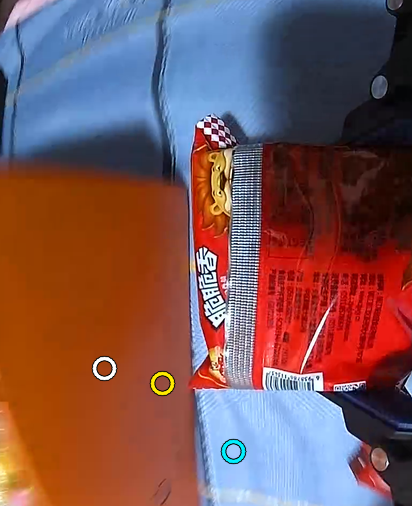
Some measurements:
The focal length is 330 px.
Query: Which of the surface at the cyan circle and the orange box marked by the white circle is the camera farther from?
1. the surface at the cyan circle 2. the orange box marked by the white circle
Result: 1.
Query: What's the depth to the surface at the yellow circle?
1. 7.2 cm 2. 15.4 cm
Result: 2.
